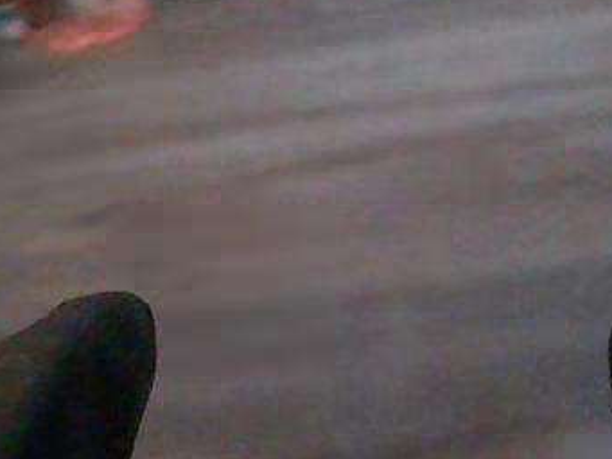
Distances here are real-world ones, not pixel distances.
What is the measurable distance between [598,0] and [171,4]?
0.782 feet

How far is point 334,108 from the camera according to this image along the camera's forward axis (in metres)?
0.296

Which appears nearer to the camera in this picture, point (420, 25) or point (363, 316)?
point (363, 316)

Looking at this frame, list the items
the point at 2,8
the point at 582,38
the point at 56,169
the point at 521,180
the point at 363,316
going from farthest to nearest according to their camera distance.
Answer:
1. the point at 2,8
2. the point at 582,38
3. the point at 56,169
4. the point at 521,180
5. the point at 363,316

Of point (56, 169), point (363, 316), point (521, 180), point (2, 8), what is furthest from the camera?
point (2, 8)

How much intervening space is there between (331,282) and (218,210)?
0.188 feet

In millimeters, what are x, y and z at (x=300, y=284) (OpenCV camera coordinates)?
(-1, 15, 199)

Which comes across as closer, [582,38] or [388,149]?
[388,149]

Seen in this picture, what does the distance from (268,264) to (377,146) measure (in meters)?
0.076

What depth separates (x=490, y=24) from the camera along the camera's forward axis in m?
0.356

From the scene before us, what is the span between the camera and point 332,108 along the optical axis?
296 millimetres

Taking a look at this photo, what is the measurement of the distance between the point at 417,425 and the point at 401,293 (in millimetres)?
46

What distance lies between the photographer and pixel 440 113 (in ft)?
0.915

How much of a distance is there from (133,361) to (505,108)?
215mm

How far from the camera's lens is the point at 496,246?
0.202 meters

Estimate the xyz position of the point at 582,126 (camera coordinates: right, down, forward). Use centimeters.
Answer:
(9.7, -3.6, 25.7)

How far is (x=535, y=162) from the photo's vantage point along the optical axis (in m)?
0.239

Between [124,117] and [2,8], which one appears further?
[2,8]

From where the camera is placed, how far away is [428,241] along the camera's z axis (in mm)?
209

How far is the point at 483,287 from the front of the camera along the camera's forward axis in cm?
18.7

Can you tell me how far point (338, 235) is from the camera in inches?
8.56

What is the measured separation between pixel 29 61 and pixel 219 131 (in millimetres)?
155

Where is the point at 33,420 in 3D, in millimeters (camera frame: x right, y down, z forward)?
(-25, 17, 66)
